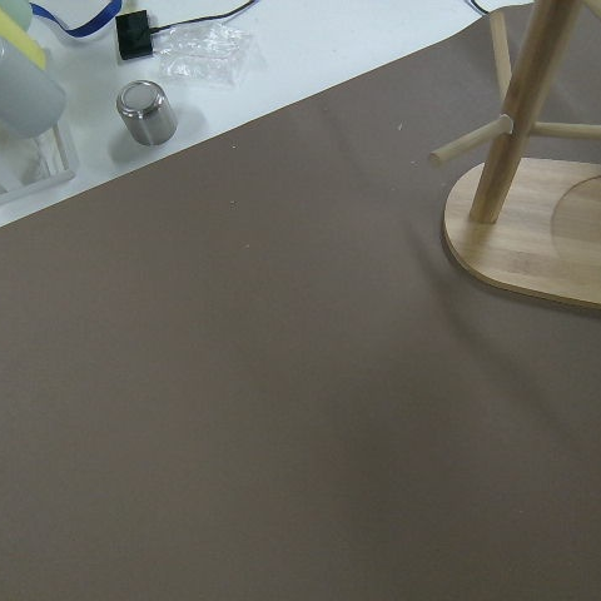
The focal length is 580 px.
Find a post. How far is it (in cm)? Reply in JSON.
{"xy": [552, 19], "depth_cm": 31.2}
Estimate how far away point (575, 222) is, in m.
0.505
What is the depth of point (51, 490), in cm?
44.9
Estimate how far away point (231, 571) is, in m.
0.419
